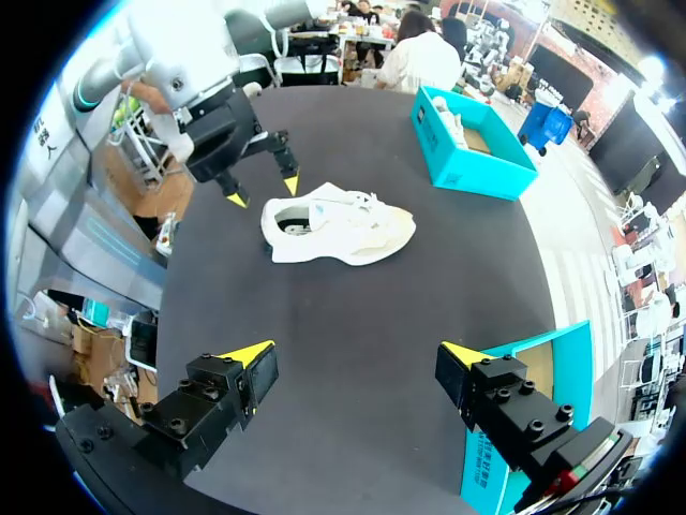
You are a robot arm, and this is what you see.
Operator: What's the distance from my viewpoint to the shoe (millimetres)? No need to be exact.
Robot: 349 mm.
Operator: need width of the shoe
(in millimetres) No need to be exact.
Robot: 127 mm.
